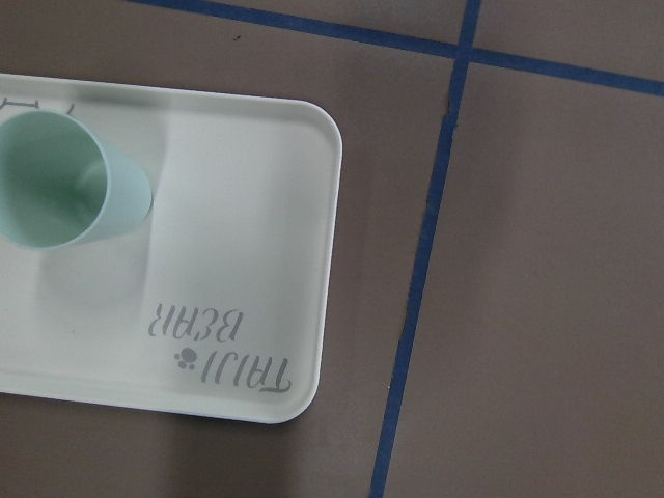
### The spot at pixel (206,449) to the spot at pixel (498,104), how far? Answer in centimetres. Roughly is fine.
Straight line: 32 centimetres.

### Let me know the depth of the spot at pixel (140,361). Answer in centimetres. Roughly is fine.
Roughly 34 centimetres from the viewpoint.

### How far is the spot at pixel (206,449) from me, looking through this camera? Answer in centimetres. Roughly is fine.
35 centimetres or so.

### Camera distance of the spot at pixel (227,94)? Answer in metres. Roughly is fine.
It's about 0.34 metres away.

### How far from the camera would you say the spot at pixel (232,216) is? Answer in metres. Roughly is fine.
The camera is 0.34 metres from the spot at pixel (232,216).

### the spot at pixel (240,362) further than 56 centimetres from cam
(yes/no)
No

